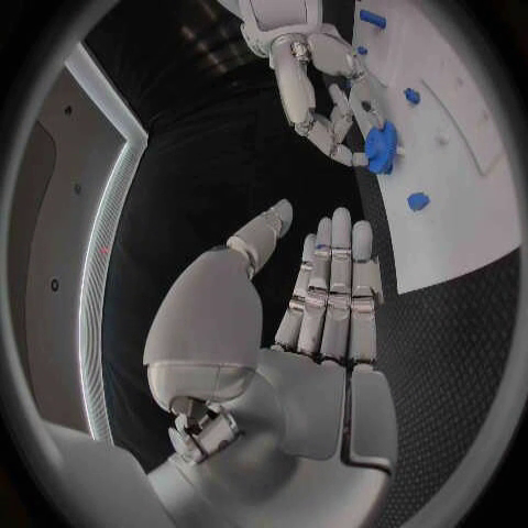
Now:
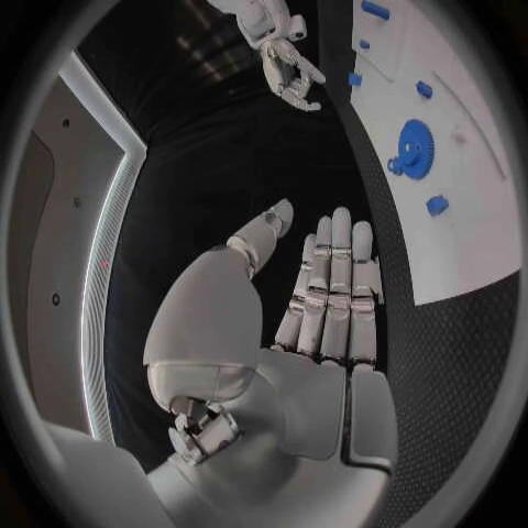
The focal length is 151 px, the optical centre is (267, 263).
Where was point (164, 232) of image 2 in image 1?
[164, 221]
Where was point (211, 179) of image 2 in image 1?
[212, 171]
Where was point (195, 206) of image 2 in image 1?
[195, 196]
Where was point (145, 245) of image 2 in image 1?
[145, 233]
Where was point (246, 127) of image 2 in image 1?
[248, 121]
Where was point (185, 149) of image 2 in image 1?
[186, 139]
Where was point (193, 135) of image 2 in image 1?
[194, 127]
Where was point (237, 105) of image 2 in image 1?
[239, 98]
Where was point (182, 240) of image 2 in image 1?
[181, 229]
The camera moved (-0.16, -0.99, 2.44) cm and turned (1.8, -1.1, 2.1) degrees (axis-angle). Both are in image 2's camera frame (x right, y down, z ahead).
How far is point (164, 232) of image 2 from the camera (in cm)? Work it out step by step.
Same point in image 1: (164, 221)
Lens distortion: too large to triangulate
Estimated depth ≈ 82.6 cm
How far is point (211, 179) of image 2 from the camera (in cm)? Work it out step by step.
Same point in image 1: (212, 171)
Lens distortion: too large to triangulate
Estimated depth ≈ 85.5 cm
